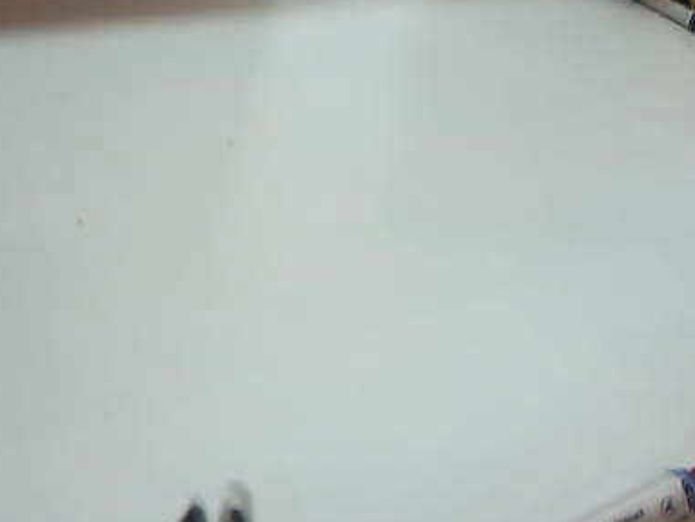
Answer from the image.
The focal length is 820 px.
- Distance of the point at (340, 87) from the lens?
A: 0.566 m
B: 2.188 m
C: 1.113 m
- A
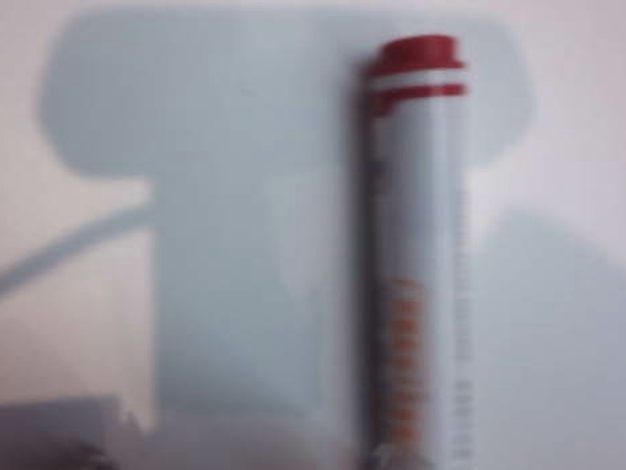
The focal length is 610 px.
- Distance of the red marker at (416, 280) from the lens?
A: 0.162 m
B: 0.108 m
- B
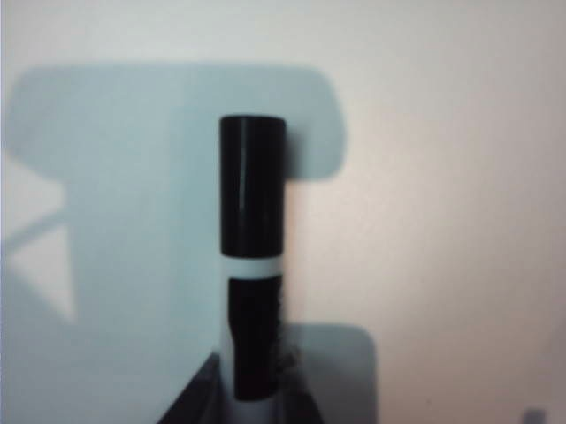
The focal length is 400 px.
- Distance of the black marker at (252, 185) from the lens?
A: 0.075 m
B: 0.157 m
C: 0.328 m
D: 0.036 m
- A
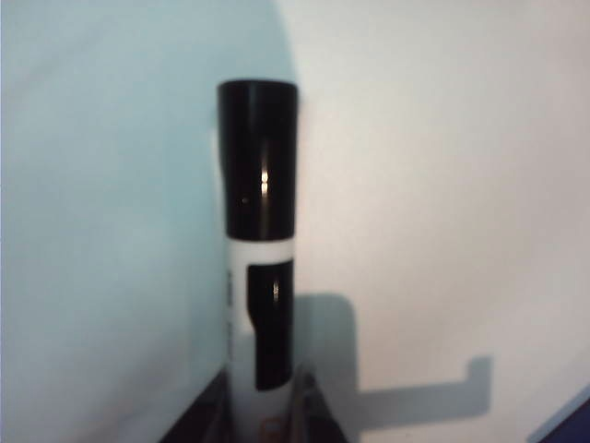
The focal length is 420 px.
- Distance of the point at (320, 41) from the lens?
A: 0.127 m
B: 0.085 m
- B
